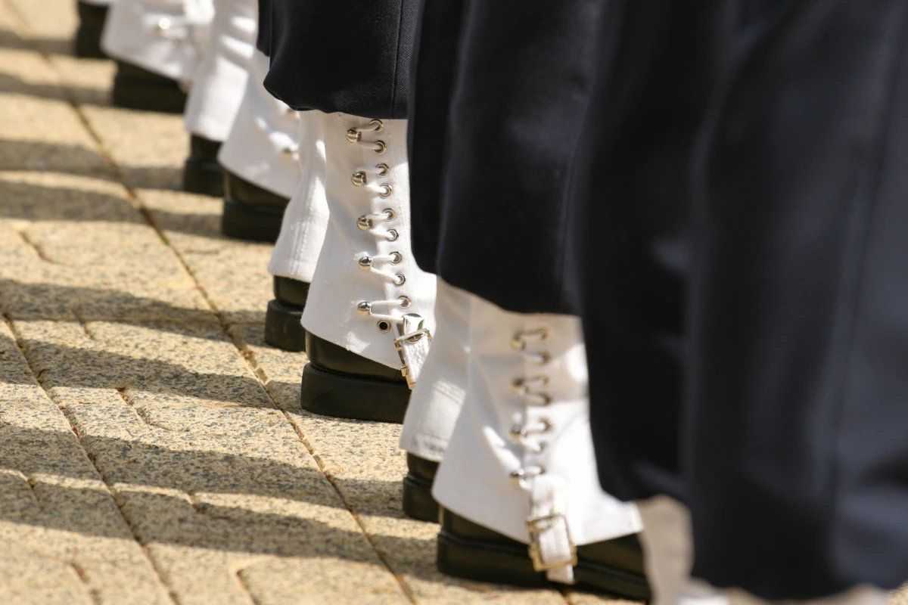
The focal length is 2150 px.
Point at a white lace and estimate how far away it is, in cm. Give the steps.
Pixel: (377, 227)
Opposite edges: (368, 123), (385, 330)
Size in pixels = √((385 - 368)² + (330 - 123)²) = 208 px
Physical size ≈ 14.8 cm
Depth = focal length × physical size / size in pixels = 2150 × 14.8 / 208 = 153.0 cm
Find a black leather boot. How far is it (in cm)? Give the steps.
Pixel: (350, 385)
Opposite edges: (304, 367), (405, 406)
Size in pixels = √((405 - 304)² + (406 - 367)²) = 108 px
Physical size ≈ 8.0 cm
Depth = focal length × physical size / size in pixels = 2150 × 8.0 / 108 = 159.3 cm
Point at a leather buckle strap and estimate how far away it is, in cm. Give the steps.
Pixel: (412, 346)
Opposite edges: (410, 389), (413, 313)
Size in pixels = √((413 - 410)² + (389 - 313)²) = 76 px
Physical size ≈ 5.4 cm
Depth = focal length × physical size / size in pixels = 2150 × 5.4 / 76 = 152.8 cm
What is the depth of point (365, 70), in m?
1.49
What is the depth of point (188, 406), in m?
1.59
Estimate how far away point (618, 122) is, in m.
1.12
